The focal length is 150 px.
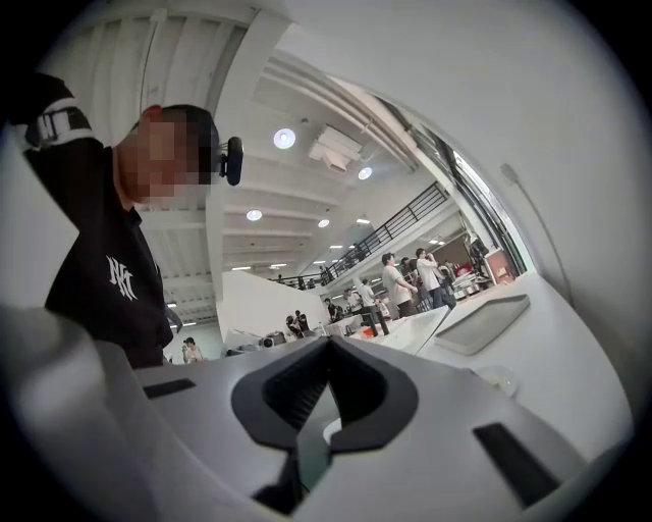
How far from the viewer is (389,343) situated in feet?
2.79

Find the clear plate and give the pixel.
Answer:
(496, 381)
